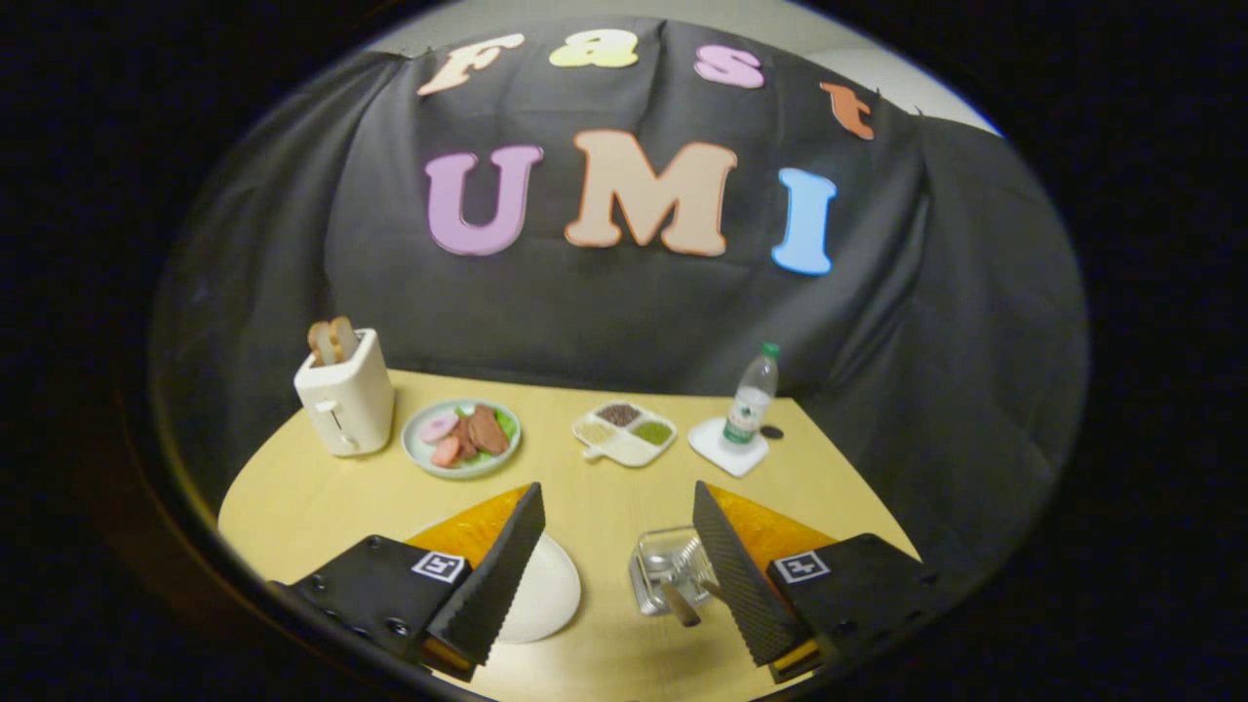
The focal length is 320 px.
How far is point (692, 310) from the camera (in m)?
0.726
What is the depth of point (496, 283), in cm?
68.2
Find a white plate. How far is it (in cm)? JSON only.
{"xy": [548, 597], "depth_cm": 24.3}
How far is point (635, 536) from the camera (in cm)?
35.5
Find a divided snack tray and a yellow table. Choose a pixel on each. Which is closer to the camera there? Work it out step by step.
Divided snack tray: pixel (626, 434), depth ≈ 57.1 cm
Yellow table: pixel (604, 488), depth ≈ 44.1 cm
Depths: 44.1 < 57.1
Answer: yellow table
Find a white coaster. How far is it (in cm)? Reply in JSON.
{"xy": [723, 450], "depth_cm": 54.3}
